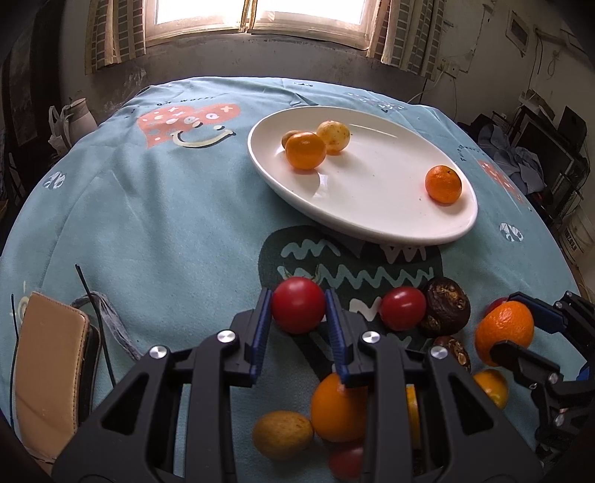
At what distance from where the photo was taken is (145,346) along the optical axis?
0.099m

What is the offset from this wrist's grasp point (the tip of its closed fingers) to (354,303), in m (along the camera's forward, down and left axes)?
(0.010, 0.009, -0.037)

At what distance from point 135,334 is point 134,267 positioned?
0.156 ft

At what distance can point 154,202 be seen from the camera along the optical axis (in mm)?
164

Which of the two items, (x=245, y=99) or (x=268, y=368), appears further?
(x=245, y=99)

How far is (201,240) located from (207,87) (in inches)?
16.94

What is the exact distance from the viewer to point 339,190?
0.207m

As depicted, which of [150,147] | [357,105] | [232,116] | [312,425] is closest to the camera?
[312,425]

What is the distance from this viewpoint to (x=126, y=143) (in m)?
0.204

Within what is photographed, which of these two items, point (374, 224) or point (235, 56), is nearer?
point (374, 224)

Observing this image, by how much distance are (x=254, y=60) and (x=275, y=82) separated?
1.727 feet

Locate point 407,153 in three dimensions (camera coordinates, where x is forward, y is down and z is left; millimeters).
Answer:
(279, -116, -154)

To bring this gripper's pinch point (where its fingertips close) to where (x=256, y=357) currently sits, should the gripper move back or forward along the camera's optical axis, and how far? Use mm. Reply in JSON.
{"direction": "back", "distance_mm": 57}

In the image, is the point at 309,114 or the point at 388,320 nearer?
the point at 388,320

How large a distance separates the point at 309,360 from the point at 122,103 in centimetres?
109.5

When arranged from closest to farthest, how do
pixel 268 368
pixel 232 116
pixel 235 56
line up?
1. pixel 268 368
2. pixel 232 116
3. pixel 235 56

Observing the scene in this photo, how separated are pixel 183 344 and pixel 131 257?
7.4 cm

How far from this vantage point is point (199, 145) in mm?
221

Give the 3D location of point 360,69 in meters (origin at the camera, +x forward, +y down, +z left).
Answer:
(0.842, -0.788, -0.296)

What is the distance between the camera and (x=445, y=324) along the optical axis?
118 millimetres

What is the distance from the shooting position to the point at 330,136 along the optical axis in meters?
0.231

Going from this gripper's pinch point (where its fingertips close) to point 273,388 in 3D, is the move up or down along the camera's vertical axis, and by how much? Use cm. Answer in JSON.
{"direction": "down", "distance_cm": 4.4}

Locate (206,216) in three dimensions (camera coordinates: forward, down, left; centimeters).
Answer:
(16.5, -1.5, 6.9)

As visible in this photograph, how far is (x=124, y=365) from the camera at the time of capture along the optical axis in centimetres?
8.8

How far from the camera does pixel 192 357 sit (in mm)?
69

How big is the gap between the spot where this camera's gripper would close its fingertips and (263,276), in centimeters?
2.6

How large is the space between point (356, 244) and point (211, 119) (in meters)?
0.244
